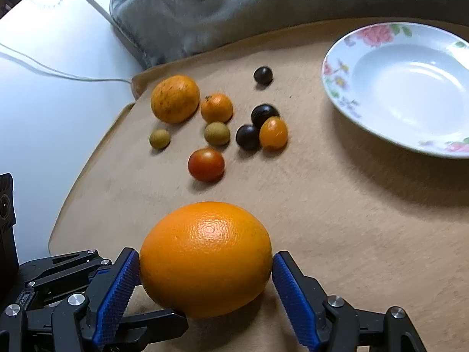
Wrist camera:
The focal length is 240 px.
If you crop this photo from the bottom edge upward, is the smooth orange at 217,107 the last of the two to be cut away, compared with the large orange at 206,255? yes
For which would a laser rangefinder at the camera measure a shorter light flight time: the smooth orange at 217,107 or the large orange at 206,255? the large orange
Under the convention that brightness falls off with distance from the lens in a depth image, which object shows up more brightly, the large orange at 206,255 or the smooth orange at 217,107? the large orange
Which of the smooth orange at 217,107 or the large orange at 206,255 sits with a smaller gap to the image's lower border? the large orange
